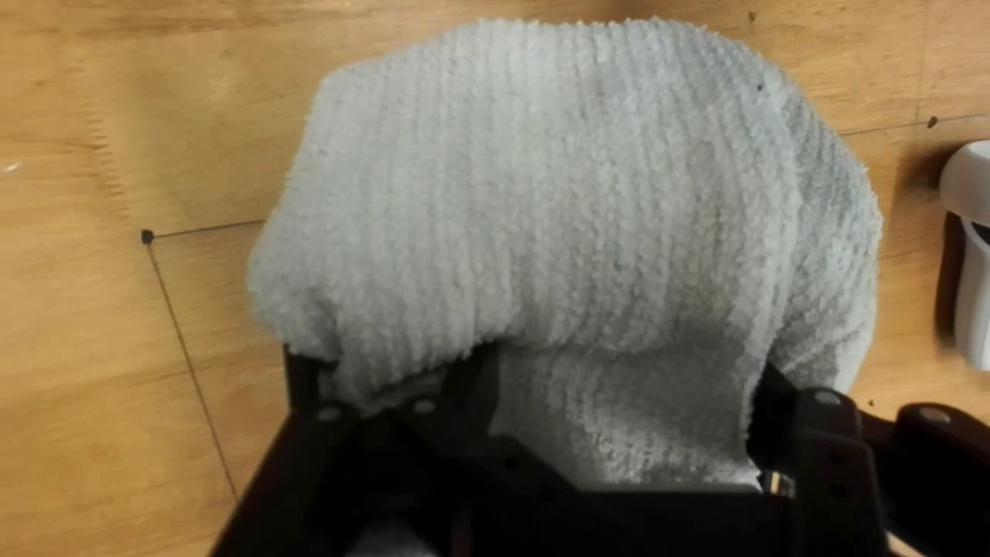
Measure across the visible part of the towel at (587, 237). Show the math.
True size ≈ 15.0 cm
Opposite edges: (305, 133), (870, 342)
Size in pixels = √((870 - 305)² + (342 - 133)²) = 602 px
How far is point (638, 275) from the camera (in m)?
0.127
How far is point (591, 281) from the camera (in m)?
0.128
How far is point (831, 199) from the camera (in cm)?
13.3
